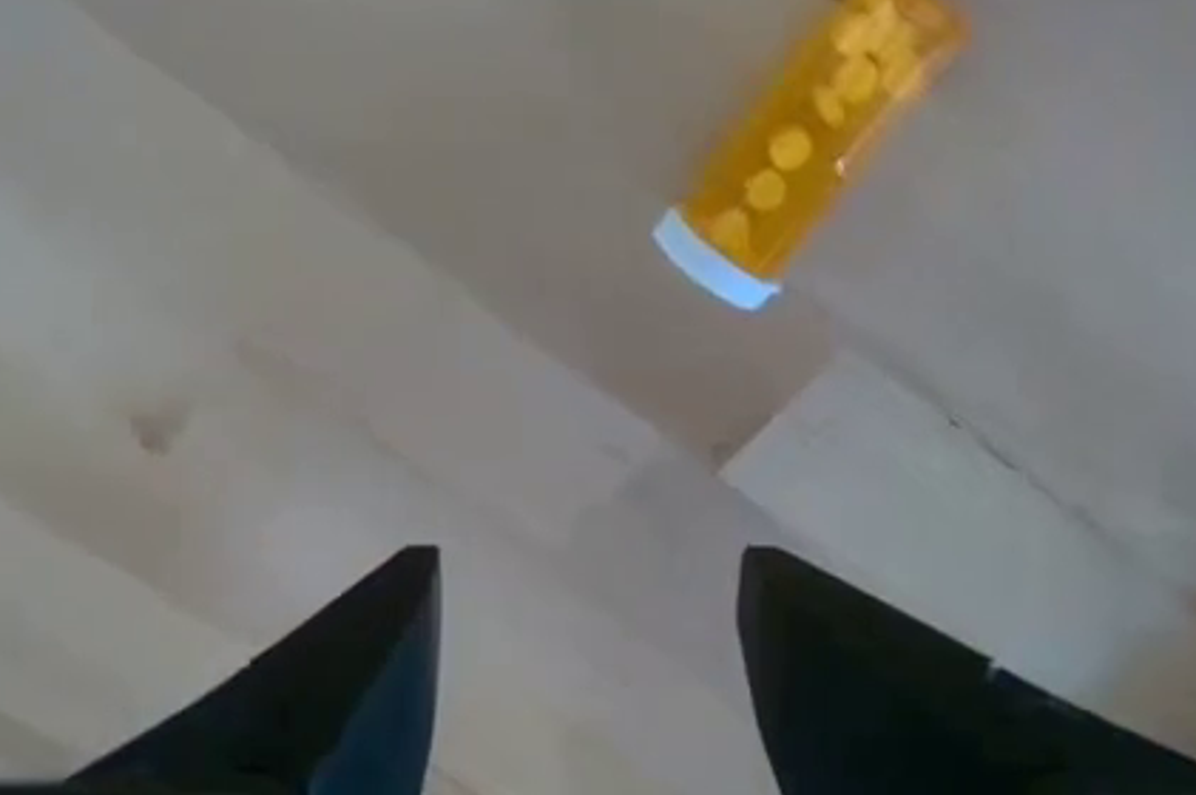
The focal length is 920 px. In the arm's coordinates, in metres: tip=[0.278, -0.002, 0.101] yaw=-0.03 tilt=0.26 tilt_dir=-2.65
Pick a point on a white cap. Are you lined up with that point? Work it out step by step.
White cap: at (740, 288)
Going straight down, the gripper lands at: (674, 283)
Offset right in the image ≈ 0.014 m
Offset up in the image ≈ 0.001 m
Image right, in the arm's axes = (cos(yaw), sin(yaw)) = (cos(-0.03), sin(-0.03)) = (1.000, -0.030)
Image up, in the arm's axes = (-sin(yaw), cos(yaw)) = (0.030, 1.000)
Move = offset right · image right + offset up · image up = 0.014 · (1.000, -0.030) + 0.001 · (0.030, 1.000) = (0.014, 0.001) m
Goal = tip + move = (0.278, -0.002) + (0.014, 0.001) = (0.292, -0.001) m
Distance to move = √(0.014² + 0.001²) = 0.014 m
Lined up (within 0.02 m)? 0.014 < 0.02, so yes
